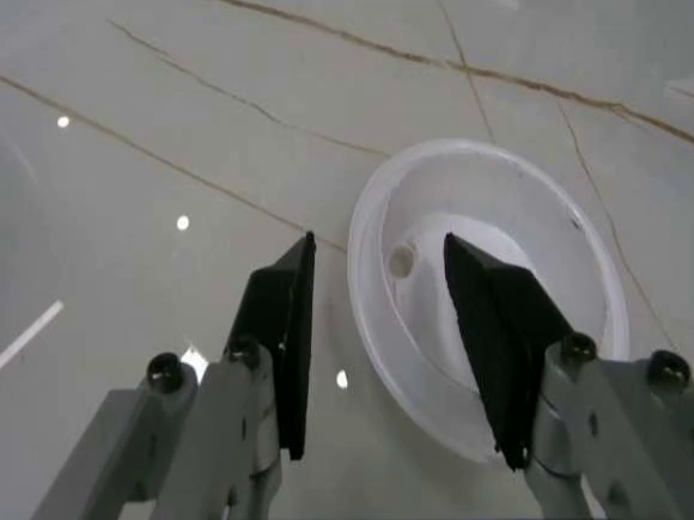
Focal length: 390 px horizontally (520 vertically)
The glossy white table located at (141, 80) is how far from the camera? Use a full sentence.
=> The camera sees the glossy white table located at (141, 80) at a depth of 0.177 metres.
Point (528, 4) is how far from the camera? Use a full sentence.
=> The camera sees point (528, 4) at a depth of 0.219 metres.
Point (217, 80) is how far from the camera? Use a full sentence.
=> The camera sees point (217, 80) at a depth of 0.178 metres.
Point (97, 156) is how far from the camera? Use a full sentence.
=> The camera sees point (97, 156) at a depth of 0.155 metres.
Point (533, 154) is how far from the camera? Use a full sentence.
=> The camera sees point (533, 154) at a depth of 0.167 metres.
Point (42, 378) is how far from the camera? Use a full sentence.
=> The camera sees point (42, 378) at a depth of 0.116 metres.
